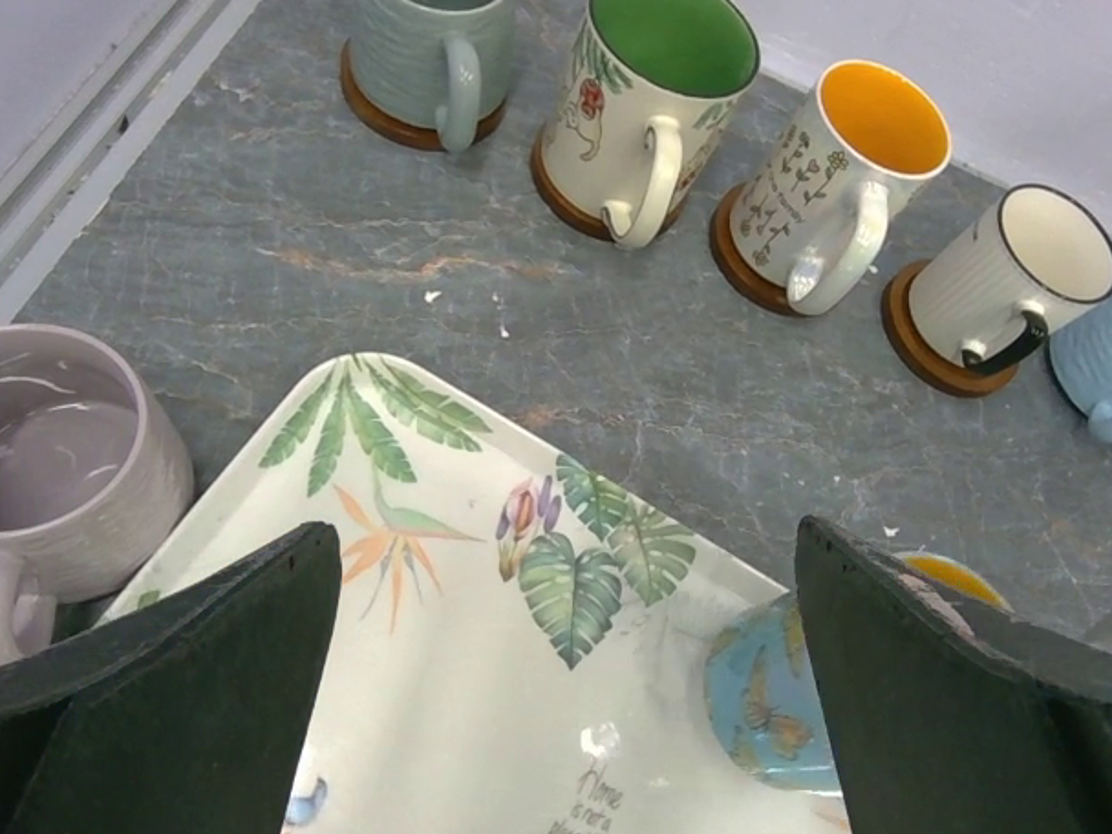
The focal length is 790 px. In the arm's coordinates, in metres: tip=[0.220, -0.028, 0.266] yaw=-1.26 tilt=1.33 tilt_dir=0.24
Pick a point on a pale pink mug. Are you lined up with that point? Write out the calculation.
Pale pink mug: pixel (33, 469)
Where the gripper would land if it went straight down: (424, 702)
Error right in the image ≈ -0.188 m
Error up in the image ≈ 0.098 m
Image right, in the arm's axes = (cos(yaw), sin(yaw)) = (cos(-1.26), sin(-1.26)) = (0.306, -0.952)
Image up, in the arm's axes = (-sin(yaw), cos(yaw)) = (0.952, 0.306)
Move = error right · image right + error up · image up = -0.188 · (0.306, -0.952) + 0.098 · (0.952, 0.306) = (0.036, 0.209) m
New position = tip + move = (0.220, -0.028) + (0.036, 0.209) = (0.256, 0.181) m
Distance to move = √(0.036² + 0.209²) = 0.212 m
Lined up (within 0.02 m)? 0.212 ≥ 0.02, so no
